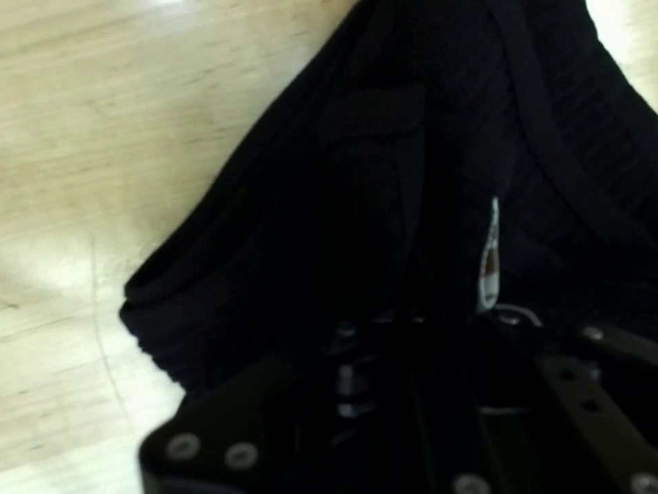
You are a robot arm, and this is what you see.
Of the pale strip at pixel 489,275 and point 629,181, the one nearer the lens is the pale strip at pixel 489,275.
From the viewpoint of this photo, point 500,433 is 8.9 cm away.
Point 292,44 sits 17.5 cm from the camera.
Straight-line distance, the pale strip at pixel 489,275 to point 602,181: 7.9 cm.
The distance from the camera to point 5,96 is 16.7 cm.
